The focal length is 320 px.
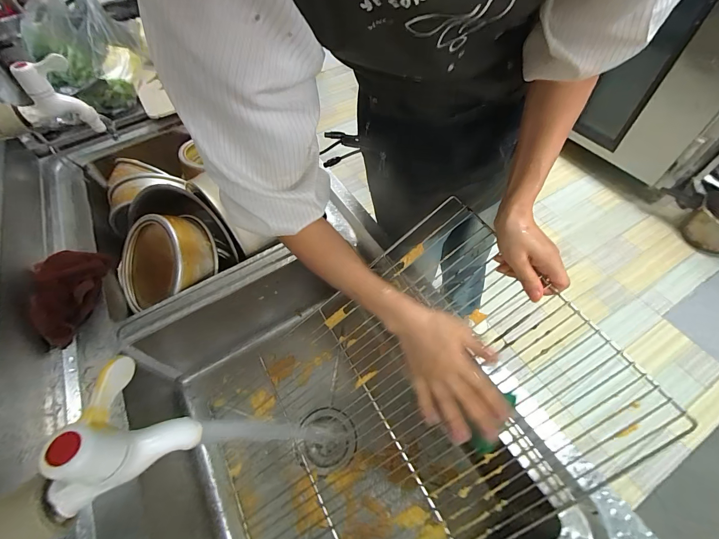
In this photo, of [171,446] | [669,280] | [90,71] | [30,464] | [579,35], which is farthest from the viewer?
[669,280]

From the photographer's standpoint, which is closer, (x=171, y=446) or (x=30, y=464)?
(x=171, y=446)

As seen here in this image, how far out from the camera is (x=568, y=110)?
38.9 centimetres

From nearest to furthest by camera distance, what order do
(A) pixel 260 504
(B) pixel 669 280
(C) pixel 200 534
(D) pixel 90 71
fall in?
(C) pixel 200 534, (A) pixel 260 504, (D) pixel 90 71, (B) pixel 669 280

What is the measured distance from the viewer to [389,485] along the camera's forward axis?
0.547 meters

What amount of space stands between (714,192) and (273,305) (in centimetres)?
190.2

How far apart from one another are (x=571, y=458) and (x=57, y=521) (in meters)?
0.472

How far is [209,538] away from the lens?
1.585 ft

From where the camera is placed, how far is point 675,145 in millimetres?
1297

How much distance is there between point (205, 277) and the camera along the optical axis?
0.580 meters

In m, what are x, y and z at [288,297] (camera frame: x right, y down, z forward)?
(-0.146, 0.058, 0.657)

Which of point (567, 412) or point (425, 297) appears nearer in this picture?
point (567, 412)

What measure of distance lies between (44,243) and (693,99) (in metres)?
2.032

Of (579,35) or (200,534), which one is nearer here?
(579,35)

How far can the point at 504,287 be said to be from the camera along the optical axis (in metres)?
0.451

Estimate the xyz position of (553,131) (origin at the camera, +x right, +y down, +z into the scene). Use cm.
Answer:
(24.0, -17.1, 39.8)

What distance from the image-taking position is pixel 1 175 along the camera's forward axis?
593mm

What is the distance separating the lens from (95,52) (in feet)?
2.472

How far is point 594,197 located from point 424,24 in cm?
175.3

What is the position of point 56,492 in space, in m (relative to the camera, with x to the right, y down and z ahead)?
(-0.169, 0.125, 0.179)

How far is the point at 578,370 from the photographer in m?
0.393

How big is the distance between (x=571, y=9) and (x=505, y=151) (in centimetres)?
22.8

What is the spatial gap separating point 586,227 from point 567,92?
56.39 inches
